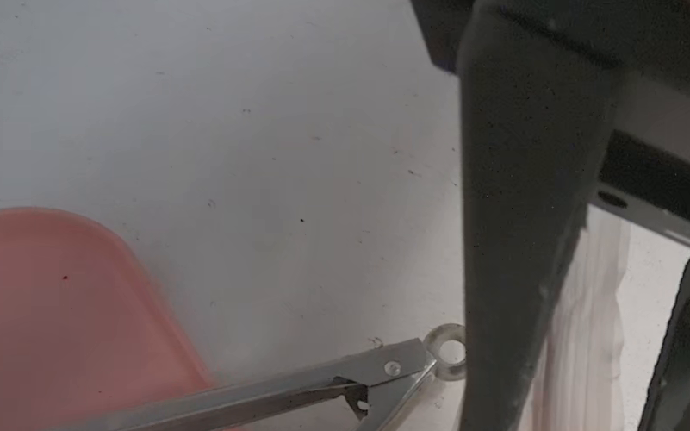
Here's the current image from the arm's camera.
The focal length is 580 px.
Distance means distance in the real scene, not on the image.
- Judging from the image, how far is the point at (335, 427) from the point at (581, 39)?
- roughly 194 millimeters
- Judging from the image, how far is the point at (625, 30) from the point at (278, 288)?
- roughly 217 millimeters
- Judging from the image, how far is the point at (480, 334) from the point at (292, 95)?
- roughly 262 millimeters
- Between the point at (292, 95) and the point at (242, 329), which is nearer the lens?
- the point at (242, 329)
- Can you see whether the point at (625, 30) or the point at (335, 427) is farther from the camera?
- the point at (335, 427)
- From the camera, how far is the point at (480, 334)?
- roughly 88 millimeters
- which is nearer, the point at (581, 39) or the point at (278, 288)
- the point at (581, 39)
